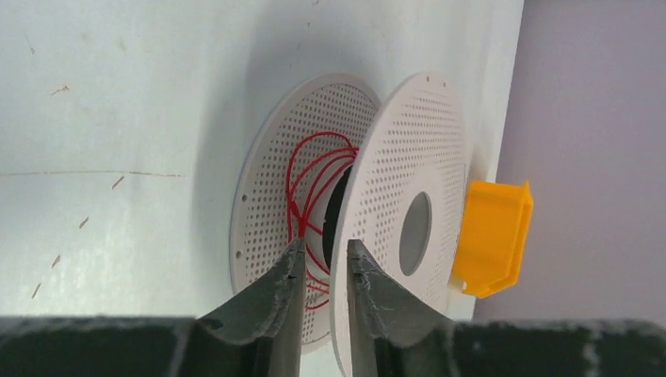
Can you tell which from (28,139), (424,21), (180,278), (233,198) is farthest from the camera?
(424,21)

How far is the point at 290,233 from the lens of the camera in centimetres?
25.2

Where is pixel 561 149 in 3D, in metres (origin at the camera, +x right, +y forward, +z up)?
(0.434, 0.765, 0.074)

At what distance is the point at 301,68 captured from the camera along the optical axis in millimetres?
240

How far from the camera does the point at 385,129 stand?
19.1 cm

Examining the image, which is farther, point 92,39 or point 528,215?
point 528,215

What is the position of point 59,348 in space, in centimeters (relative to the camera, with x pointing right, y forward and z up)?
(-2.2, 3.2, -1.3)

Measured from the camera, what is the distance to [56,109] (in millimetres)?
134

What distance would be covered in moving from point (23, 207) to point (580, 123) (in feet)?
2.775

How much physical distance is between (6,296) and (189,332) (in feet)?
0.437

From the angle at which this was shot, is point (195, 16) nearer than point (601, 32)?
Yes

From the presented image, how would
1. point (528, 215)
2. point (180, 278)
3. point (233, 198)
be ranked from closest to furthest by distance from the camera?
point (180, 278) → point (233, 198) → point (528, 215)

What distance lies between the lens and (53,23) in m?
0.130

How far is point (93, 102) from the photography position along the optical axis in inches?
5.65

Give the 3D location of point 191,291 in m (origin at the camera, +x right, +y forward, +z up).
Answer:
(-0.068, 0.194, -0.050)

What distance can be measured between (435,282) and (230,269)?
0.551ft

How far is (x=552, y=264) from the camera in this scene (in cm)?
77.1

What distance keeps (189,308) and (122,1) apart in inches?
5.29

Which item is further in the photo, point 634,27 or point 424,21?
point 634,27

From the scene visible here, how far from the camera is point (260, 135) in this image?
0.217 meters

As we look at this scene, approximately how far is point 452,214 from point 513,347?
301mm

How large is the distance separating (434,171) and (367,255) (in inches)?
6.30

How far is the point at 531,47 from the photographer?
795 millimetres
